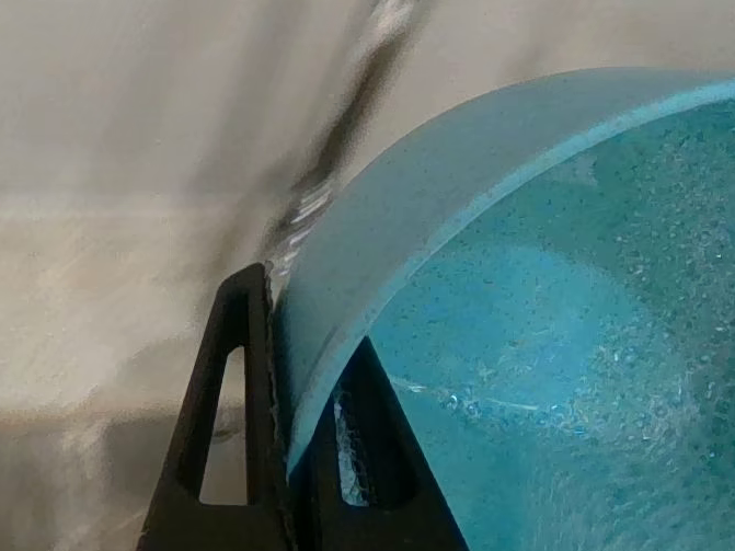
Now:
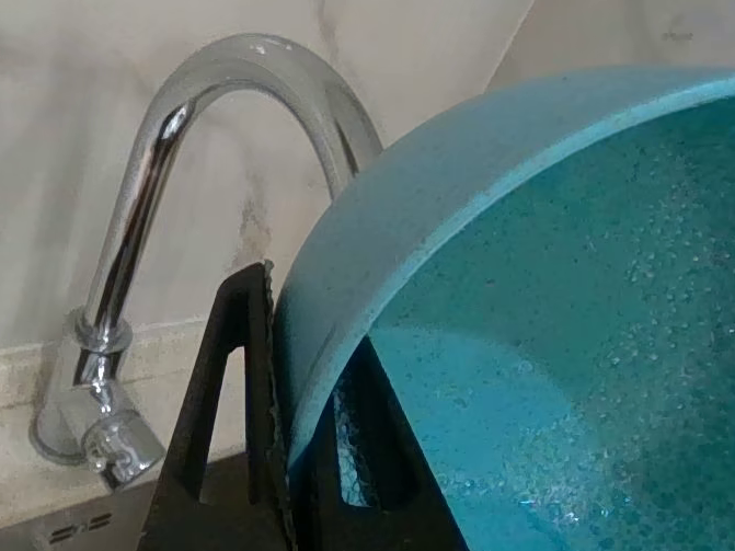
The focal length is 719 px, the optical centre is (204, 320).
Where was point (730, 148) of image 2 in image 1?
moved
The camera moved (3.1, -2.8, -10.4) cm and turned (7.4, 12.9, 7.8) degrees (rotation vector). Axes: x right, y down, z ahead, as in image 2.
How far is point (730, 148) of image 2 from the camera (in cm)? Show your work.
Same point in image 1: it moved, so can't triangulate
Depth by eye ≈ 12.5 cm
